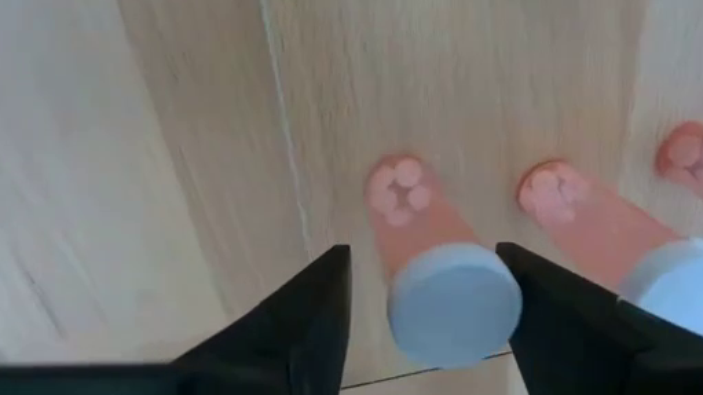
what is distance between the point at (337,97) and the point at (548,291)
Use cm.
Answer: 7.6 centimeters.
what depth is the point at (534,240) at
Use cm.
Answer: 15.5 centimeters.
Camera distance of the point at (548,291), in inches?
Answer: 3.0 inches.
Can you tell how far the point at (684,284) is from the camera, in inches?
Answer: 3.6 inches.
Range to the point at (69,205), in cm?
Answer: 17.8 centimeters.
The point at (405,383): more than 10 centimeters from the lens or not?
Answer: Yep.
